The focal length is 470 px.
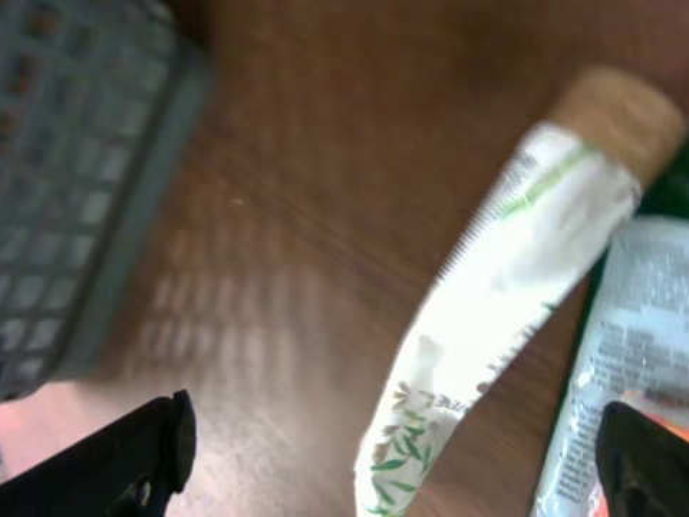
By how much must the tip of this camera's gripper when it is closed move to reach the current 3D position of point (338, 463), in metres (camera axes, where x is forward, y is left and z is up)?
(0.165, 0.011, -0.079)

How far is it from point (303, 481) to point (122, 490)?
8.39 inches

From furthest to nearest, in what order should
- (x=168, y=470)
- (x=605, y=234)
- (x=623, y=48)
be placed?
(x=623, y=48) → (x=605, y=234) → (x=168, y=470)

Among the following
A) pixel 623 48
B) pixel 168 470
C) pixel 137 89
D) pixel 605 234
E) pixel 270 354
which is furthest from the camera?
pixel 137 89

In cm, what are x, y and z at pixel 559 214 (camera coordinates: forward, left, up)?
(16.6, -8.0, 1.6)

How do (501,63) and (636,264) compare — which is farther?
(501,63)

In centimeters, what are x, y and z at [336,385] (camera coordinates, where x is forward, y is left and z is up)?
(26.9, 0.4, -7.3)

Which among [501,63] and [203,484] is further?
[203,484]

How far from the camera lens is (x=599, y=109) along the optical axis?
0.164m

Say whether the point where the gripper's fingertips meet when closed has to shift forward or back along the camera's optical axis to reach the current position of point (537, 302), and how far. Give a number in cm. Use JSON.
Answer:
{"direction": "forward", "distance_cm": 8.0}

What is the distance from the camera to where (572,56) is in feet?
0.716

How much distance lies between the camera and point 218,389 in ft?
1.075

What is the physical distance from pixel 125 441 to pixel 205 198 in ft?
1.019

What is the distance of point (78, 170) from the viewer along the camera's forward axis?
34.5cm

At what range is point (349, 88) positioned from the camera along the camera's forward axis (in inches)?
11.91

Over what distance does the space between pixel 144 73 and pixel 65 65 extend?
55 millimetres

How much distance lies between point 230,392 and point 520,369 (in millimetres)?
197

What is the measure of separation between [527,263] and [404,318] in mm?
92

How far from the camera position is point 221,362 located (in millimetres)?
331

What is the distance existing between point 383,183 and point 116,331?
280 mm

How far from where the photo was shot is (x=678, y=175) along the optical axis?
7.04 inches

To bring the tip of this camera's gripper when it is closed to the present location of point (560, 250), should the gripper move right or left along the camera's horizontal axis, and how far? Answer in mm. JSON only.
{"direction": "right", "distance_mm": 73}

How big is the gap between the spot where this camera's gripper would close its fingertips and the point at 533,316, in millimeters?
106

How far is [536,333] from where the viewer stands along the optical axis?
20.8 centimetres

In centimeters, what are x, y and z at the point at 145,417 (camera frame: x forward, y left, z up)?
(8.7, 3.6, -2.9)

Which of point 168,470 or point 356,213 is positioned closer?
point 168,470

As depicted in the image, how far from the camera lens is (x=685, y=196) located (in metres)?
0.175
